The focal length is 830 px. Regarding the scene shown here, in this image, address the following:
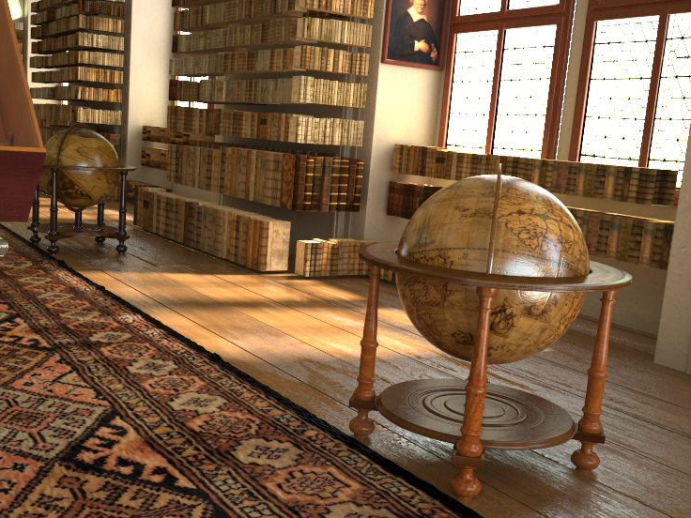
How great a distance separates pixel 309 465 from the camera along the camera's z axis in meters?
3.76

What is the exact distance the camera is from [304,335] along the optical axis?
250 inches

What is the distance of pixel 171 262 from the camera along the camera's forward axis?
916cm

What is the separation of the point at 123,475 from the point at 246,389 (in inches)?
54.1

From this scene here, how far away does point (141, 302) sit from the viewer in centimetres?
700

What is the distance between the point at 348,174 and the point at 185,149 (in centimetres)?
308

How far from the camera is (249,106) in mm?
11492

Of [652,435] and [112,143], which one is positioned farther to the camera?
[112,143]

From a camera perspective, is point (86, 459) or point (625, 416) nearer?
point (86, 459)

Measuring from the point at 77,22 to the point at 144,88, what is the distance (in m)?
1.66

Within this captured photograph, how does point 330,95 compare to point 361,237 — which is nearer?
point 330,95

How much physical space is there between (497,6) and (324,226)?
3107 mm

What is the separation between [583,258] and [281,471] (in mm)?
1661

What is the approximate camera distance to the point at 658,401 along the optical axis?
5387mm

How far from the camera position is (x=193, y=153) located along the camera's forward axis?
11.0m

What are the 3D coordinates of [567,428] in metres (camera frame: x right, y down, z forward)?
(1.04, 0.80, 3.95)

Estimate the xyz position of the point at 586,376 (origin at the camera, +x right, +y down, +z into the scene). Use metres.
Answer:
(1.66, 0.82, 5.83)

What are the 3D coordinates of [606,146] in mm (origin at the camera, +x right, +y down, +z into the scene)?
(2403, -1030, 7833)

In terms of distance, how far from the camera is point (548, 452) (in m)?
4.29

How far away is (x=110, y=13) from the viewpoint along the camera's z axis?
15.2 metres

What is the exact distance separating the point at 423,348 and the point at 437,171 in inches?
120

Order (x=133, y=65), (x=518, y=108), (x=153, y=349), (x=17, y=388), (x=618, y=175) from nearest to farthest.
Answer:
(x=17, y=388) < (x=153, y=349) < (x=618, y=175) < (x=518, y=108) < (x=133, y=65)

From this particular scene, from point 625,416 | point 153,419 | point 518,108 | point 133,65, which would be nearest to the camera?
point 153,419
